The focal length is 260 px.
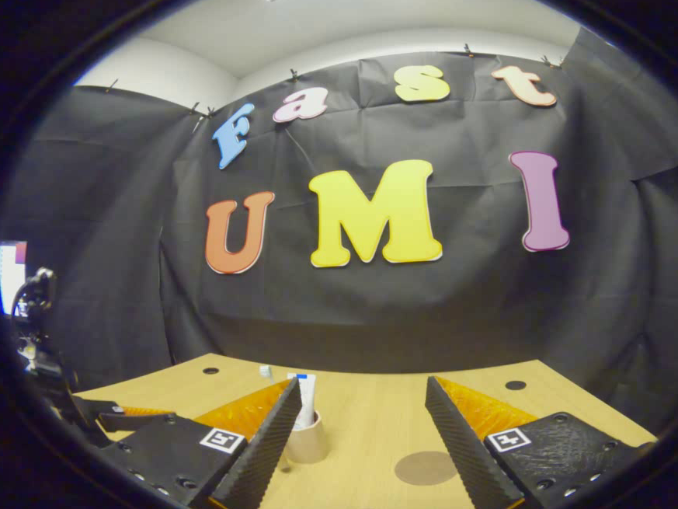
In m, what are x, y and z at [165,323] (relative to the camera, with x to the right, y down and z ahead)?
(-0.830, 0.344, 0.934)

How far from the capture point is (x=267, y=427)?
8.0 centimetres

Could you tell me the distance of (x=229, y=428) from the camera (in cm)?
7.6

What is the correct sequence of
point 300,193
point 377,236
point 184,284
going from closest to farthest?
1. point 377,236
2. point 300,193
3. point 184,284

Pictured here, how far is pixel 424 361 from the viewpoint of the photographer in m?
0.58

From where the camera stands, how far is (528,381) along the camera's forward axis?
0.39 metres

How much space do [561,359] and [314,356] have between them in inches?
28.78

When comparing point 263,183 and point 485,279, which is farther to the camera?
point 263,183

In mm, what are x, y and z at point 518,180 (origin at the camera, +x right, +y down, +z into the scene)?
(458, -231, 506)

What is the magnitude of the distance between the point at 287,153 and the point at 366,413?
2.945 feet

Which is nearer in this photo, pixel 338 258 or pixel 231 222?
pixel 338 258

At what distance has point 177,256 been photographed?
0.94 meters

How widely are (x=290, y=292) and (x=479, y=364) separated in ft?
1.90

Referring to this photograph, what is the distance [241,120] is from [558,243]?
1332 mm

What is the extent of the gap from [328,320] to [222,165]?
2.780 feet

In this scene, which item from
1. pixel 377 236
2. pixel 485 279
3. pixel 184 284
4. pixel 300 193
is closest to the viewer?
pixel 485 279

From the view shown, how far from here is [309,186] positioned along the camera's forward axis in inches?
29.71

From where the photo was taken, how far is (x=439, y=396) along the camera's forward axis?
10.8 centimetres

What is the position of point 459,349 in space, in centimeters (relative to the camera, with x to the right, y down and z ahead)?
(30.7, 27.6, 55.0)

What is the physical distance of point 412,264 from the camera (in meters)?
0.60

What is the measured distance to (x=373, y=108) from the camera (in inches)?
29.15

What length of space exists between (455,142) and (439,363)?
2.316 feet

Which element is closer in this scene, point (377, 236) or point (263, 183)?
point (377, 236)
